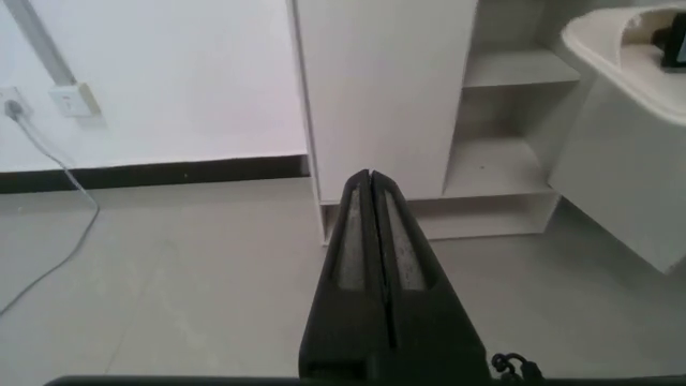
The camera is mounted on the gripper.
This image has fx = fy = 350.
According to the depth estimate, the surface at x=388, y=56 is fifty-five centimetres from the camera.
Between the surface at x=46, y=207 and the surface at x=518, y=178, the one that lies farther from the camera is the surface at x=46, y=207.
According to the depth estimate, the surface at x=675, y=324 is seventy centimetres from the camera.
